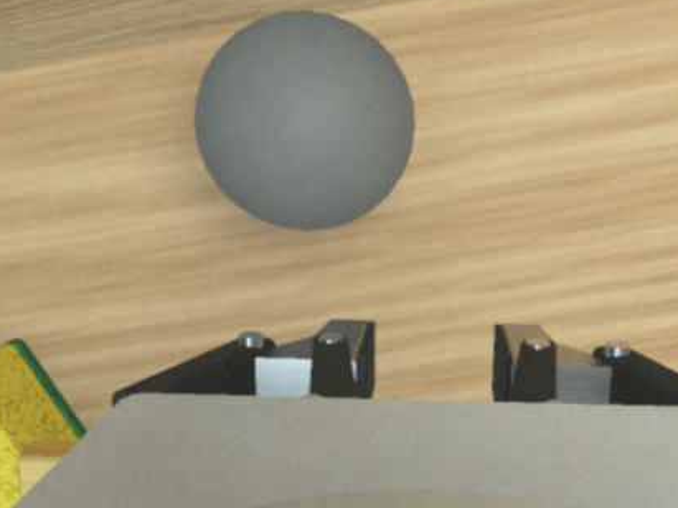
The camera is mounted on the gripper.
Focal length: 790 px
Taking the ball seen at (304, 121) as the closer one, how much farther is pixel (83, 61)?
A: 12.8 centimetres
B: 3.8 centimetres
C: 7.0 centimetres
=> C: 7.0 centimetres
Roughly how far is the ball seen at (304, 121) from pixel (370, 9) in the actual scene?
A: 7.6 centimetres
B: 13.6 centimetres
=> A: 7.6 centimetres
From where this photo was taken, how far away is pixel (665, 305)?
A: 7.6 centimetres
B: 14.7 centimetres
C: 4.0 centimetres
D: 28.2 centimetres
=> D: 28.2 centimetres
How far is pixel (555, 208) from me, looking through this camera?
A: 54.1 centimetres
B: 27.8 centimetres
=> B: 27.8 centimetres
